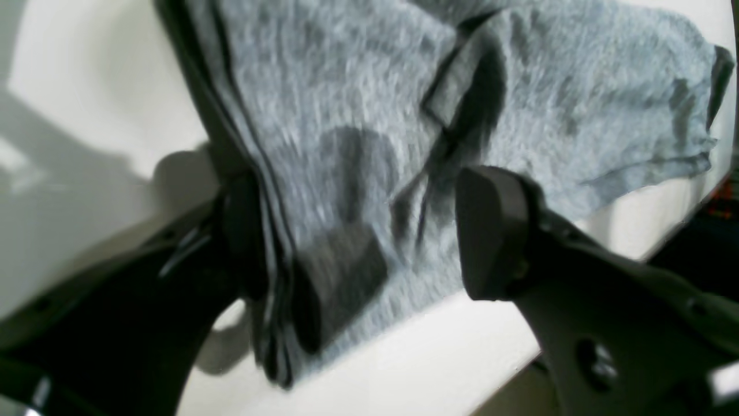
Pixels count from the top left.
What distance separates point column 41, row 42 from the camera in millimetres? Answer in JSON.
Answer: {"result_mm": 64}
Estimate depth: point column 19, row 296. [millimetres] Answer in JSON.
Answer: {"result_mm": 74}
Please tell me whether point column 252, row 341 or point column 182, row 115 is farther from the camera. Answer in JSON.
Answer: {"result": "point column 252, row 341"}
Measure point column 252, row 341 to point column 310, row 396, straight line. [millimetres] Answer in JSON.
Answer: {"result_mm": 44}
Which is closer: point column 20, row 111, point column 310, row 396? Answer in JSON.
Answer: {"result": "point column 20, row 111"}
